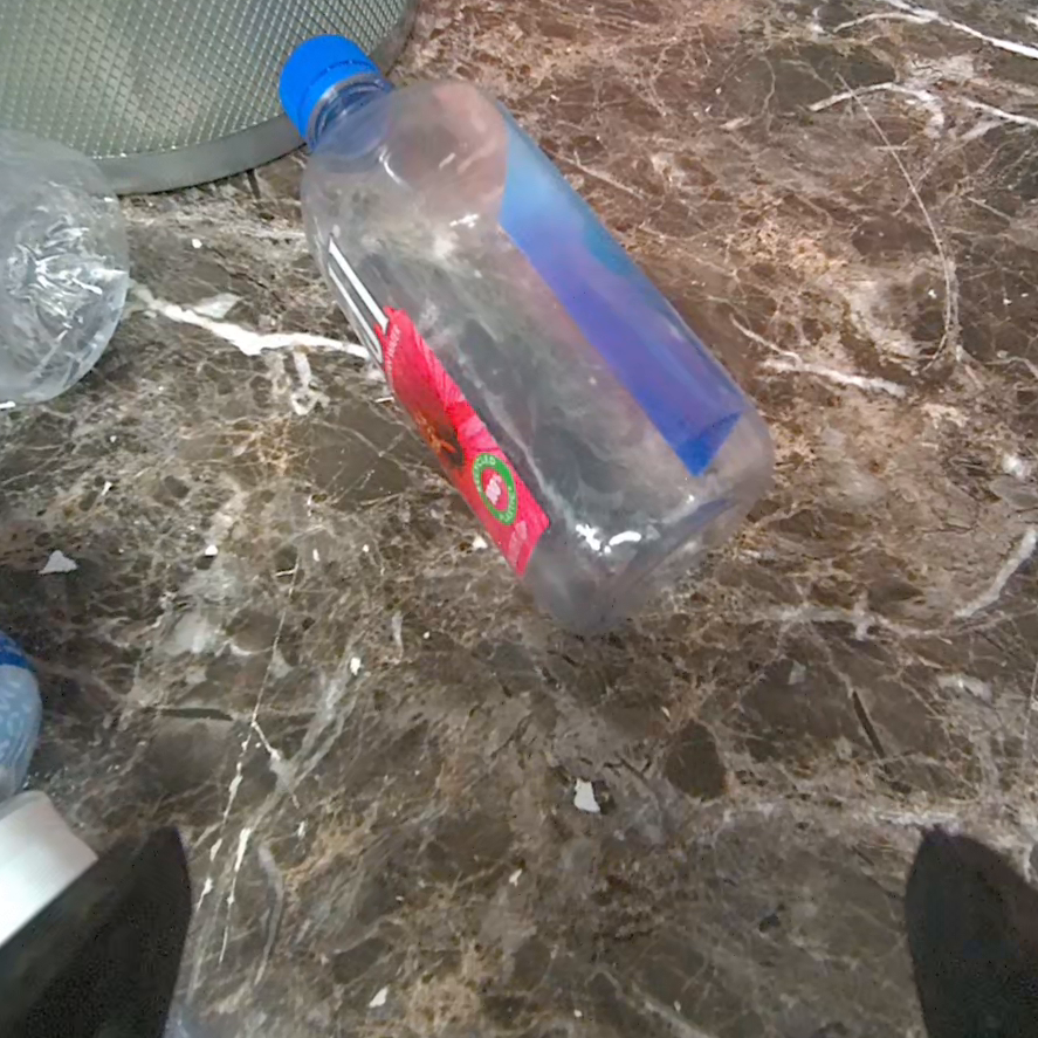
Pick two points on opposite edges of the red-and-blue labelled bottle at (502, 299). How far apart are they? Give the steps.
True span ≈ 6.6 cm
Opposite edges: (390, 392), (599, 221)
Span in the image = √((599 − 390)² + (392 − 221)²) = 270 px
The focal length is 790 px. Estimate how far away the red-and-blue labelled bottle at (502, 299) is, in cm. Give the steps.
Depth = focal length × true span ÷ span in the image = 790 × 6.6 ÷ 270 = 19.3 cm
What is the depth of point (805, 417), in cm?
25.3
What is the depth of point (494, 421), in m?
0.175
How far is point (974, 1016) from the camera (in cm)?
7.9
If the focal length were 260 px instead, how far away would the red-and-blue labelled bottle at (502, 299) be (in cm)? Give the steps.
Depth = focal length × true span ÷ span in the image = 260 × 6.6 ÷ 270 = 6.4 cm
